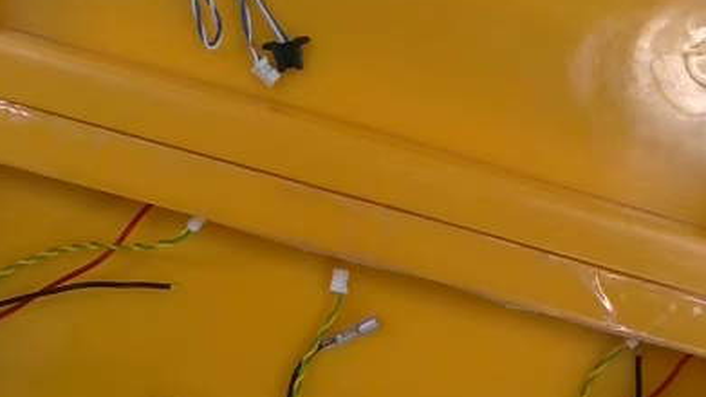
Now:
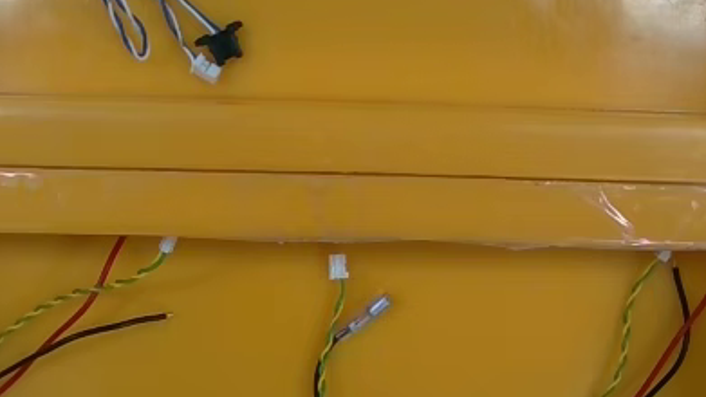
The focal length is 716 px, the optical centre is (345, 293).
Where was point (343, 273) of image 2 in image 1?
[343, 288]
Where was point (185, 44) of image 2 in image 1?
[253, 44]
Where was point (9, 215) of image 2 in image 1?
[67, 165]
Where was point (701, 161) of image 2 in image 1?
[687, 271]
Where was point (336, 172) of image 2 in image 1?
[371, 201]
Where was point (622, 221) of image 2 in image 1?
[607, 305]
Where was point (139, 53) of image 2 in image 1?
[210, 42]
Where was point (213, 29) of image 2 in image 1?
[282, 38]
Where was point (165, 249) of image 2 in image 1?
[191, 228]
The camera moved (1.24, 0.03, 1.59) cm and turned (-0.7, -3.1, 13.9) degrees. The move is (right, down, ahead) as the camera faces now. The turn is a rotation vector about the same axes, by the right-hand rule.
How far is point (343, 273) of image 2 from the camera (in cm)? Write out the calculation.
In image 1: (343, 288)
Lens distortion: small
With the camera's turn undone = (343, 288) rotated by (0.7, 3.1, -13.9) degrees = (379, 275)
Shift in x = 379 - 343 = 36 px
Pixels from centre = 379 - 345 = 34 px
Depth = (focal length · move right - pixels from centre · move ahead) / shift = (716 · 1.24 - 34 · 1.59) / 36 = (887.84 - 54.06) / 36 = 833.78 / 36 = 23.2 cm
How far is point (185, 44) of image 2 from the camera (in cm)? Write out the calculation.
In image 1: (253, 44)
Lens distortion: small
With the camera's turn undone = (253, 44) rotated by (0.7, 3.1, -13.9) degrees = (234, 61)
Shift in x = 234 - 185 = 49 px
Pixels from centre = 234 - 345 = -111 px
Depth = (focal length · move right - pixels from centre · move ahead) / shift = (716 · 1.24 - (-111) · 1.59) / 49 = (887.84 - (-176.49)) / 49 = 1064.33 / 49 = 21.7 cm
